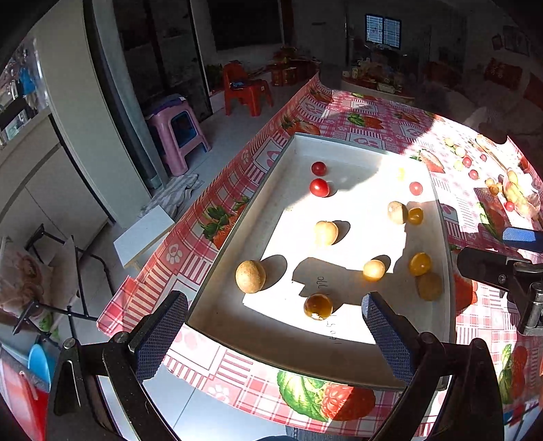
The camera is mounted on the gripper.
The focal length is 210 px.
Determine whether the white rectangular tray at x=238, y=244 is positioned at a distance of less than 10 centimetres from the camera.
no

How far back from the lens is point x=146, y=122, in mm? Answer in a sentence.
The distance between the lens and point x=146, y=122 is 1026 millimetres.

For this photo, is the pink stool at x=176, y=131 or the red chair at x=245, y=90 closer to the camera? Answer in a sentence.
Comparing how far the pink stool at x=176, y=131 and the red chair at x=245, y=90 are from the camera, the nearer is the pink stool.

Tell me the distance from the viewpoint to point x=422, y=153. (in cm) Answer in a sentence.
The distance between the lens and point x=422, y=153 is 32.9 centimetres.

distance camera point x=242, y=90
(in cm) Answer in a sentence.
Measured from the camera, point x=242, y=90 is 171.3 centimetres away.

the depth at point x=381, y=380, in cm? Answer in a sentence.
Relative to the camera, point x=381, y=380 sits at a depth of 11.7 centimetres.

